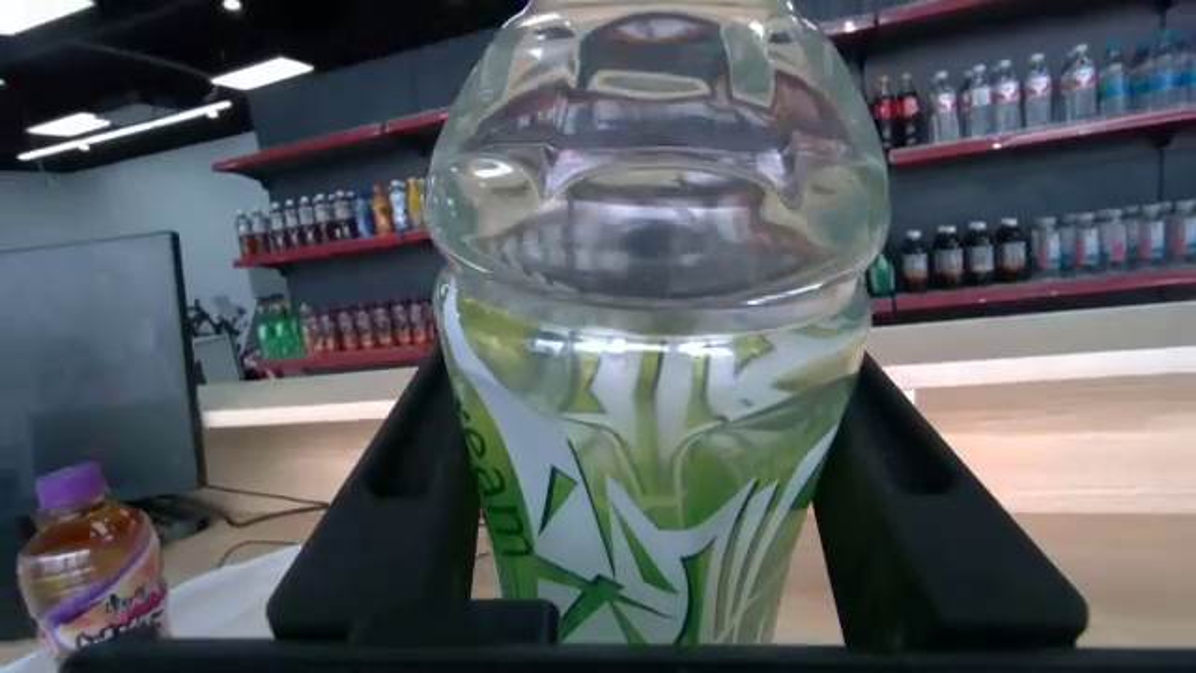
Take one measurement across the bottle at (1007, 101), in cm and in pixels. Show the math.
True size ≈ 20.4 cm
Endpoints: (1005, 60), (1009, 131)
Size in pixels = sqrt((1009 - 1005)^2 + (131 - 60)^2) = 71 px
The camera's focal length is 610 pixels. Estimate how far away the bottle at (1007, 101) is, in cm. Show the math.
Depth = focal length * true size / size in pixels = 610 * 20.4 / 71 = 175.3 cm
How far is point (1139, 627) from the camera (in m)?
0.381
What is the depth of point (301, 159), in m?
2.106
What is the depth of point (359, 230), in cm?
206.6
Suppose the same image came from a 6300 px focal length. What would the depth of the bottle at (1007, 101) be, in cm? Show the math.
Depth = focal length * true size / size in pixels = 6300 * 20.4 / 71 = 1810.1 cm
